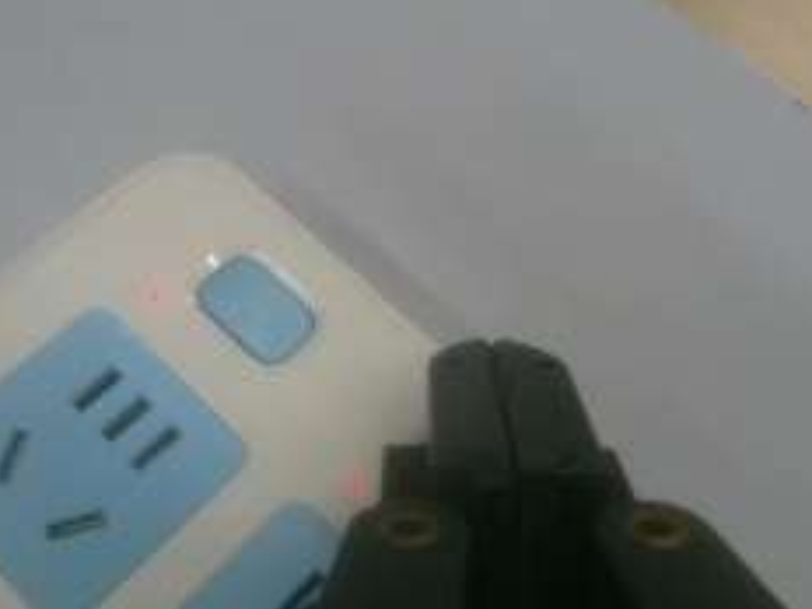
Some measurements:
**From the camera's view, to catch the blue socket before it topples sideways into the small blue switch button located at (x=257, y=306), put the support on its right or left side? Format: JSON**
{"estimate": "right"}

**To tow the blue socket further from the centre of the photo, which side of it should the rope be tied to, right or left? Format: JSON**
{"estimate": "left"}

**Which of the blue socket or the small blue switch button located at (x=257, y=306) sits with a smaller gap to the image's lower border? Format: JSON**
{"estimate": "the blue socket"}

